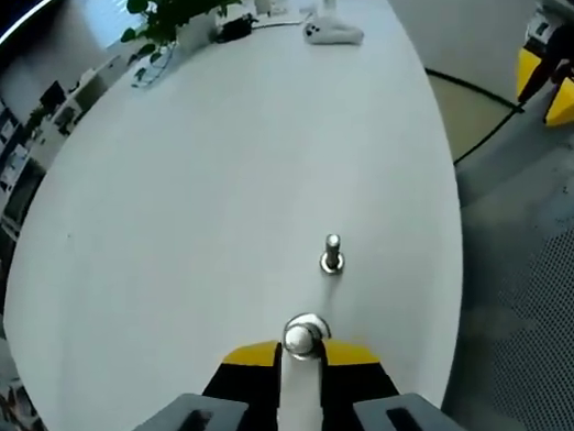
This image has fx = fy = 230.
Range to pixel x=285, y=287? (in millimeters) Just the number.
200
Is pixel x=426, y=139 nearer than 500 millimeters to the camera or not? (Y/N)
Y.
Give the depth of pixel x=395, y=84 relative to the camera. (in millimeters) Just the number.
325
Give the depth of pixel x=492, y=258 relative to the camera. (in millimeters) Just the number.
156
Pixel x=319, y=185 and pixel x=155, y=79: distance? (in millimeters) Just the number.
668
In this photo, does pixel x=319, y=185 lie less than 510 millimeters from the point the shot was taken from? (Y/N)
Y.
